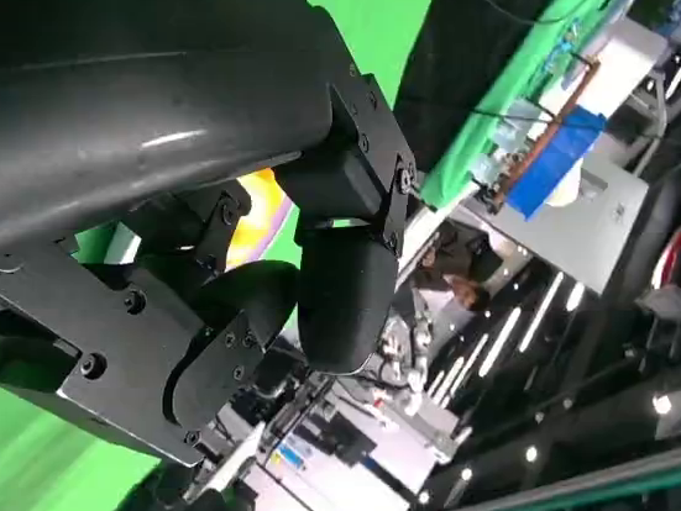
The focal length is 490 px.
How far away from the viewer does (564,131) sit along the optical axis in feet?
3.283

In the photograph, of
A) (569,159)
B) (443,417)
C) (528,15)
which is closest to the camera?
(528,15)

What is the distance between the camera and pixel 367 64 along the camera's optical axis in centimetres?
50.1

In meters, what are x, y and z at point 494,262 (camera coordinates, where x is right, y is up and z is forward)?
(1.093, -0.050, 3.449)

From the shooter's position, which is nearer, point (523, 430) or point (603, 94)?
point (603, 94)

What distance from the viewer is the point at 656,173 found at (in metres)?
5.062

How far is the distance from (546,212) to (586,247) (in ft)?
0.486

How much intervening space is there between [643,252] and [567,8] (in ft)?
16.401

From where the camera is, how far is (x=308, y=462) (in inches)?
117.71

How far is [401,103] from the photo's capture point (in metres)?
1.023

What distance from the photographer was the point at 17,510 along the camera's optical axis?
43.2 cm

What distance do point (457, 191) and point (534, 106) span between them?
254 mm

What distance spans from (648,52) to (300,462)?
2748mm

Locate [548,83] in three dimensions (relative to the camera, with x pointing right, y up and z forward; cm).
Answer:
(46.1, 38.4, 108.6)

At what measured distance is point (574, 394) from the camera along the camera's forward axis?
432.2cm

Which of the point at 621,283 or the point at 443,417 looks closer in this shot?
the point at 443,417

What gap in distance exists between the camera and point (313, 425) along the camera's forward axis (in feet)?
10.131

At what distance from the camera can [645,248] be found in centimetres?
493.5

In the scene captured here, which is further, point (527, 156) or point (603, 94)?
point (603, 94)

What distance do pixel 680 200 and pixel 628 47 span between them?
406.0 cm

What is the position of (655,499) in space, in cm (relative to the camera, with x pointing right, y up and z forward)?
(189.5, -147.6, 284.4)

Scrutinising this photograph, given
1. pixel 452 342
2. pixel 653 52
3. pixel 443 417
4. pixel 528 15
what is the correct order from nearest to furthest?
pixel 528 15
pixel 653 52
pixel 443 417
pixel 452 342

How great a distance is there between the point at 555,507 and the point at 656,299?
6.672 ft
